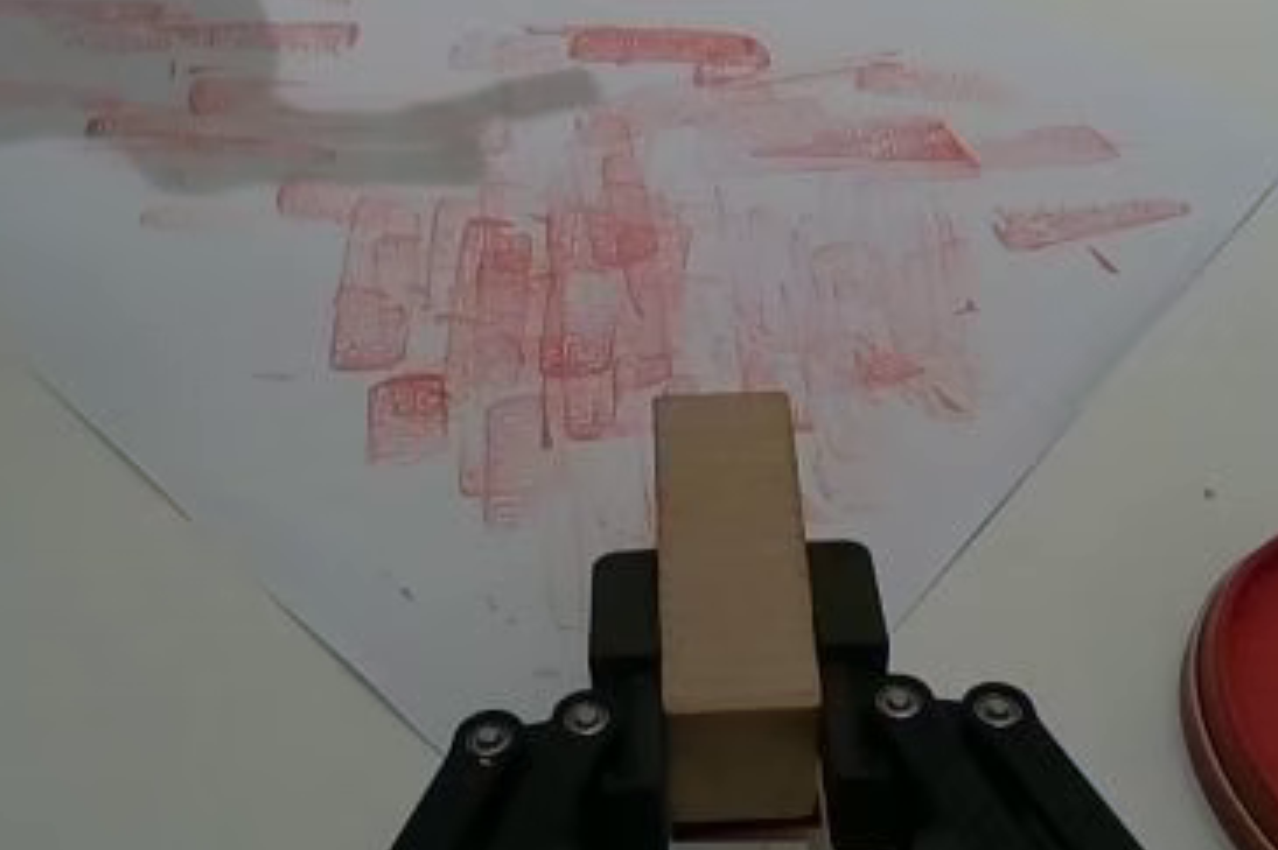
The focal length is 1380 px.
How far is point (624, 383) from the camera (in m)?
0.224
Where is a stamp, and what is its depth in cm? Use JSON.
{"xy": [733, 526], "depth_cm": 16.1}
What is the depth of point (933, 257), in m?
0.253
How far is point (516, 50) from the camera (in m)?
0.287
